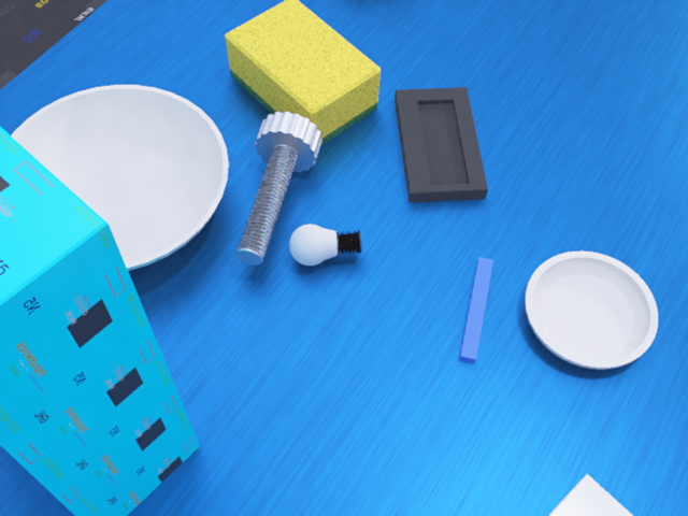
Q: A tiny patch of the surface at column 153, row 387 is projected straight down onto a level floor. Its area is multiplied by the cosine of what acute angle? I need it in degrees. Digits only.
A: 90
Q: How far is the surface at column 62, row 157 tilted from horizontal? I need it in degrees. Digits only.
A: 36
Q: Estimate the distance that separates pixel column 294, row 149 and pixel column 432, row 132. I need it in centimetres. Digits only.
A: 9
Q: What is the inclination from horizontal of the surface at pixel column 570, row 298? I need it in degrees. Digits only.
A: 0
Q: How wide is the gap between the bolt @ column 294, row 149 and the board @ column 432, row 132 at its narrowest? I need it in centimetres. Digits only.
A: 5
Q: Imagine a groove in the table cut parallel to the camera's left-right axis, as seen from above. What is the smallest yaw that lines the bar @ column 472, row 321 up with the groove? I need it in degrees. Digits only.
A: 76
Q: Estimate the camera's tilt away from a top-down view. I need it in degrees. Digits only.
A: 32
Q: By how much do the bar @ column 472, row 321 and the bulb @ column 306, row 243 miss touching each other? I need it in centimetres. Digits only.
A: 7
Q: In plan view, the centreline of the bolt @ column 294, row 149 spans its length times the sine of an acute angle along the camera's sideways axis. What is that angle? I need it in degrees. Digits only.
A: 11
